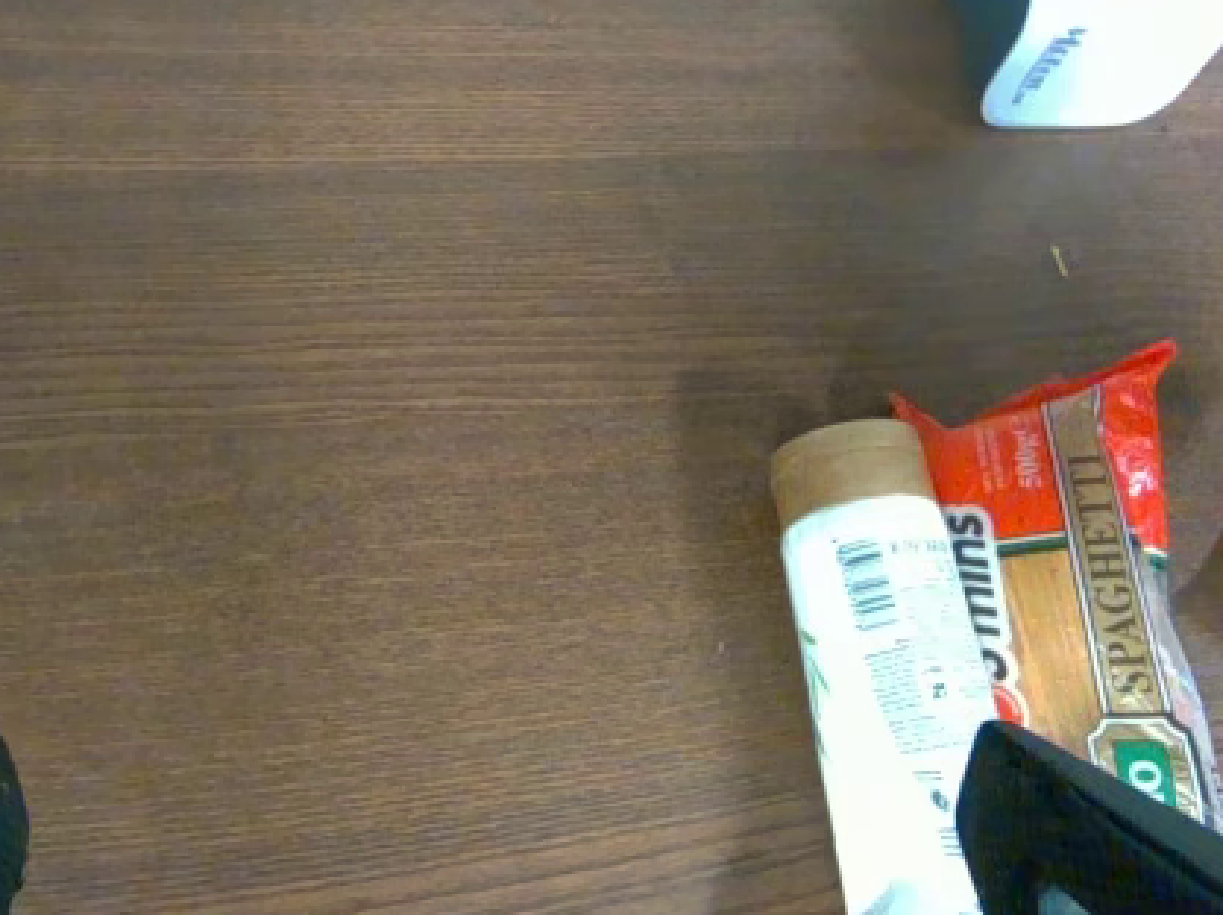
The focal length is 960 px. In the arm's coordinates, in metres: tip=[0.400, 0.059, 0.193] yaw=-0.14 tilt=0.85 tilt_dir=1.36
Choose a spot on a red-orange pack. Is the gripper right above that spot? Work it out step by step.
Red-orange pack: at (1045, 470)
Going straight down, the gripper lands at: (435, 816)
Error right in the image ≈ 0.184 m
Error up in the image ≈ 0.102 m
Image right, in the arm's axes = (cos(yaw), sin(yaw)) = (cos(-0.14), sin(-0.14)) = (0.990, -0.140)
Image up, in the arm's axes = (-sin(yaw), cos(yaw)) = (0.140, 0.990)
Move = error right × image right + error up × image up = 0.184 × (0.990, -0.140) + 0.102 × (0.140, 0.990) = (0.196, 0.075) m
Goal = tip + move = (0.400, 0.059) + (0.196, 0.075) = (0.596, 0.134) m
Length of the move = √(0.196² + 0.075²) = 0.210 m
Lined up (within 0.02 m)? 0.210 ≥ 0.02, so no
